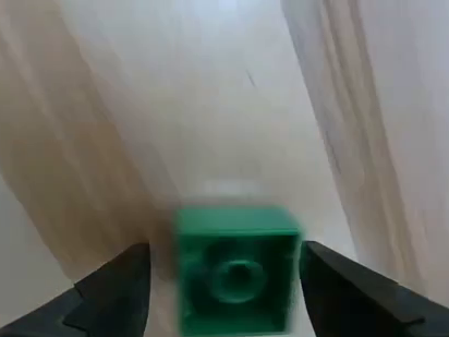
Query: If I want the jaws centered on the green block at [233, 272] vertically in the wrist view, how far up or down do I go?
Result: Down by 0.2 inches.
